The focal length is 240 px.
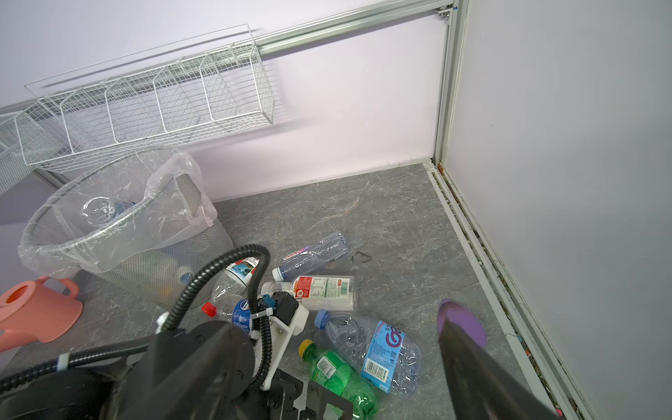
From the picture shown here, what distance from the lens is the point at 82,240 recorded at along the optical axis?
353 mm

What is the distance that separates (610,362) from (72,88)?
1.153m

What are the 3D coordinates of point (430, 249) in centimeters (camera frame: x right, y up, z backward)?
(21.1, -10.3, -54.8)

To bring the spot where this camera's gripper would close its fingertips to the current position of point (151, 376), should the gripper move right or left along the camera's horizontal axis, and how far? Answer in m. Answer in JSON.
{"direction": "left", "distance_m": 0.116}

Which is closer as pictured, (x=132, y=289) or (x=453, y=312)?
(x=453, y=312)

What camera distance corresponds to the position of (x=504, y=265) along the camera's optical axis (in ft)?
1.762

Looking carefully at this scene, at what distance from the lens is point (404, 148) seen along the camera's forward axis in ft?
2.512

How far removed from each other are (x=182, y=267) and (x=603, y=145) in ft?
2.314

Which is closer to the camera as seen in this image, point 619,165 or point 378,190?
point 619,165

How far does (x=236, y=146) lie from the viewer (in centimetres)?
72.0

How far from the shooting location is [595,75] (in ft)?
0.924

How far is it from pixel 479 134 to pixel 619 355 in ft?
1.363

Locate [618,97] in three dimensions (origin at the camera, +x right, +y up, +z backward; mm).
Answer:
(311, 109, -262)

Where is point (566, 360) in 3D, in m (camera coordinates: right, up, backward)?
(0.390, -0.255, -0.405)

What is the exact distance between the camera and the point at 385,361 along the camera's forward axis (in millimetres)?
376

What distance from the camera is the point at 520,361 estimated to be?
389 millimetres

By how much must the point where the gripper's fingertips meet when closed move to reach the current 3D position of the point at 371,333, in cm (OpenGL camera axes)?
(5.6, -16.1, -31.3)

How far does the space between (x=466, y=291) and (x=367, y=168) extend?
45.4cm

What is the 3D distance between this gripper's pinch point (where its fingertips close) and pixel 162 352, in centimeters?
14.2

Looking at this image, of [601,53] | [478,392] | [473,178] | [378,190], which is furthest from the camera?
[378,190]

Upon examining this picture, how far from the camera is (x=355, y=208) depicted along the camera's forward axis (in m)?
0.679

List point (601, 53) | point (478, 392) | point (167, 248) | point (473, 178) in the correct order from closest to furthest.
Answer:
point (478, 392), point (601, 53), point (167, 248), point (473, 178)

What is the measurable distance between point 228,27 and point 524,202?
69.9 cm

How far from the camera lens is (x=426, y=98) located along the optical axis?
66.2cm

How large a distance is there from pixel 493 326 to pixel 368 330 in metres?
0.226

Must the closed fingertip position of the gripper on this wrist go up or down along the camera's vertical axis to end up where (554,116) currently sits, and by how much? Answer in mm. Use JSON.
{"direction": "up", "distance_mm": 169}

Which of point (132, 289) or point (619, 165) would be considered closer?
point (619, 165)
